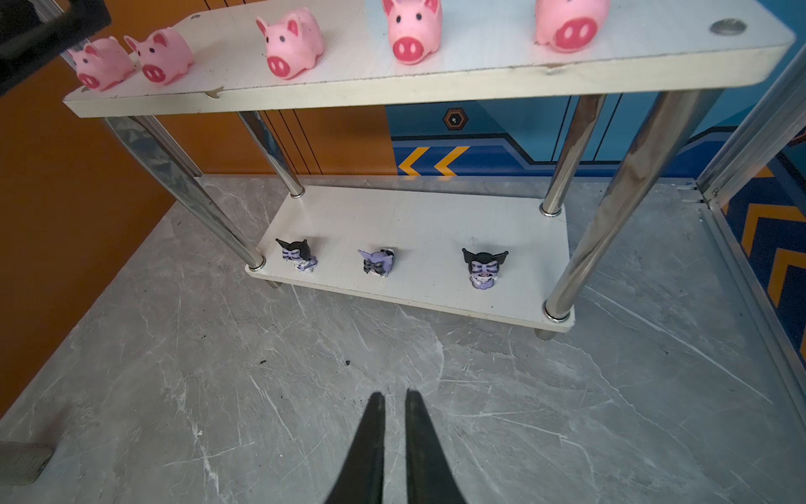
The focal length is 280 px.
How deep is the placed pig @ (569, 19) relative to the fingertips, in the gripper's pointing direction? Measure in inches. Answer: Something like 3.8 in.
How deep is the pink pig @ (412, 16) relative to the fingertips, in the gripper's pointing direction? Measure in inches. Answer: Something like 4.9 in.
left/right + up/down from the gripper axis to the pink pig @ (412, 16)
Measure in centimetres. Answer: You'd move 1.3 cm right and 12.1 cm up.
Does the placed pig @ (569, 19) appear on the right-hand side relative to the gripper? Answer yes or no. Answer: yes
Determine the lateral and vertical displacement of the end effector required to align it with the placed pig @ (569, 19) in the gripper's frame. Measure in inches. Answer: It's 3.3 in right and 4.5 in up.
